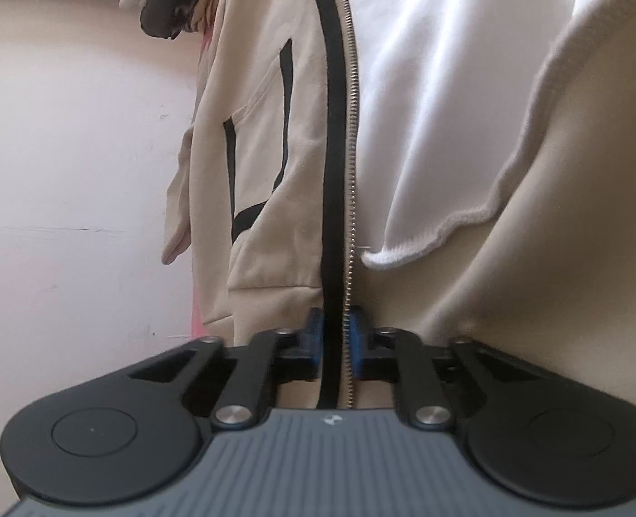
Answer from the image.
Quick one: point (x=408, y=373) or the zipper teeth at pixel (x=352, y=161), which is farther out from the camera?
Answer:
Probably the zipper teeth at pixel (x=352, y=161).
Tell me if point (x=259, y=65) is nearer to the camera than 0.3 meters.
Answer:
Yes
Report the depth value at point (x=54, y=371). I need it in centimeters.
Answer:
90.6 centimeters from the camera.
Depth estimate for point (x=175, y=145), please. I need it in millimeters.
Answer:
Roughly 1281 millimeters from the viewpoint.
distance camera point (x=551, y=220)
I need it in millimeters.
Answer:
The camera is 73 millimeters from point (x=551, y=220).
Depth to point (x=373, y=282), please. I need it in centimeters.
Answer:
Looks like 13.3 centimeters.
